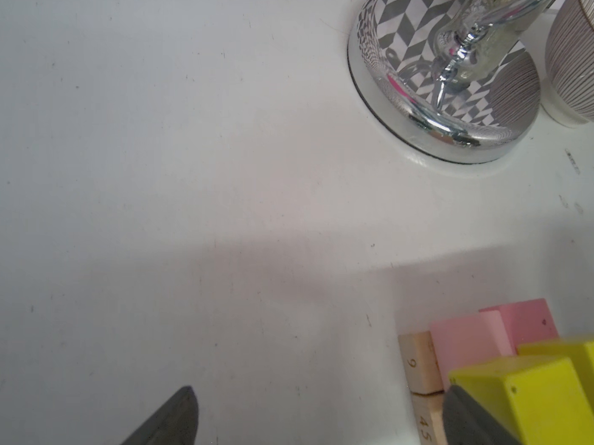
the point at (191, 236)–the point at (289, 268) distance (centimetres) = 5.2
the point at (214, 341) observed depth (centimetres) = 12.9
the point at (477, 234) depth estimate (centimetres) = 17.5
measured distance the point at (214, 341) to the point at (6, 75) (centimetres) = 17.4
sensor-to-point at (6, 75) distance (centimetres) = 16.7
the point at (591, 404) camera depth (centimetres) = 8.7
